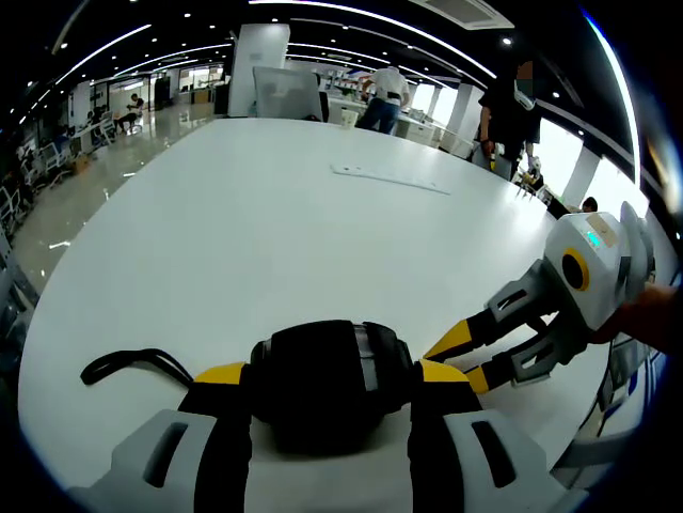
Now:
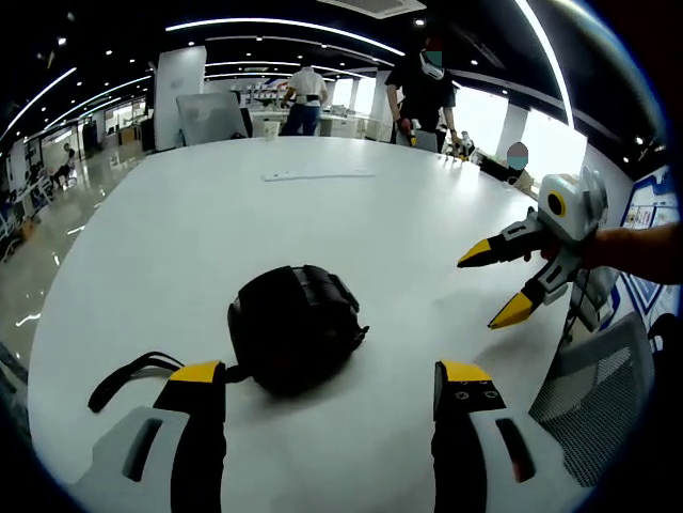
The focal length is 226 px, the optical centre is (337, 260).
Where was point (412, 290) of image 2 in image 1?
hidden
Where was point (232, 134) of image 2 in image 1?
[307, 115]
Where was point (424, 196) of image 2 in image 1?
[494, 228]
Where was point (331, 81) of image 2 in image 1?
[413, 84]
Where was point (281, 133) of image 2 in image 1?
[357, 124]
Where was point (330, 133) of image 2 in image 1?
[405, 135]
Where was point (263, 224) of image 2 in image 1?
[321, 222]
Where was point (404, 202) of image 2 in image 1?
[475, 232]
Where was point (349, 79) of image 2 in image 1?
[431, 85]
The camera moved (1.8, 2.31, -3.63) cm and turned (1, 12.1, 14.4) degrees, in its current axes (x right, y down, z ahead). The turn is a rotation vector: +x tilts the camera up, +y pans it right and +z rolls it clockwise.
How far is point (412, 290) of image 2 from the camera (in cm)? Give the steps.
Same point in image 1: hidden, so can't triangulate
Depth ≈ 26.2 cm
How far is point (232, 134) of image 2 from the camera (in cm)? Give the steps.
Same point in image 1: (307, 115)
Lens distortion: too large to triangulate
Depth ≈ 101.5 cm
